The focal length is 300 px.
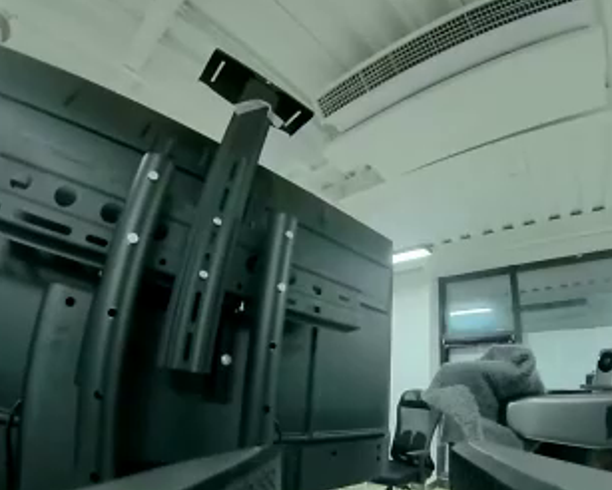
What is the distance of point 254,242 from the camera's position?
20.99 inches

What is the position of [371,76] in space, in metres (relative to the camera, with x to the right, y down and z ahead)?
(0.303, -0.868, 1.458)

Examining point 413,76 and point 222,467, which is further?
point 413,76

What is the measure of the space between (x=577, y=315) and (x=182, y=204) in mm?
3803

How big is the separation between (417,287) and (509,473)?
420.4 cm

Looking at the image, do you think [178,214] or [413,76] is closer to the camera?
[178,214]

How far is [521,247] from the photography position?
9.735 feet

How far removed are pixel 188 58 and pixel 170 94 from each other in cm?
33.9

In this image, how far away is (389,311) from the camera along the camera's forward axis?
830 mm

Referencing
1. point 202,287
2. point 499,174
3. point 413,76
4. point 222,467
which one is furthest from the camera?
point 499,174

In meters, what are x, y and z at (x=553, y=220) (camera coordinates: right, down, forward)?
(2.637, -0.384, 2.634)

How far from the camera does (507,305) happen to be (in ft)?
10.03

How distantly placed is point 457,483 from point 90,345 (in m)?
0.39

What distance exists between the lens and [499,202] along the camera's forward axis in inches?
102.67

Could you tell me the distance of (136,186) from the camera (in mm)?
400

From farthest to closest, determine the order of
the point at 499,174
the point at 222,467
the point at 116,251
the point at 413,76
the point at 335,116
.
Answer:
the point at 499,174
the point at 335,116
the point at 413,76
the point at 116,251
the point at 222,467

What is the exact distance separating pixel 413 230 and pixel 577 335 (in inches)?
88.81

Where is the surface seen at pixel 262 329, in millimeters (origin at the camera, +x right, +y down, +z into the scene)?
(-68, 124, 439)

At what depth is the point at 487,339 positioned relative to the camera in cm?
302.7

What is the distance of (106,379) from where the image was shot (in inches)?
11.70

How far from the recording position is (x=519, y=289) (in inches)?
120.29

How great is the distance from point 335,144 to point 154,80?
1.29 meters

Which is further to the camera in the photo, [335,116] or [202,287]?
[335,116]
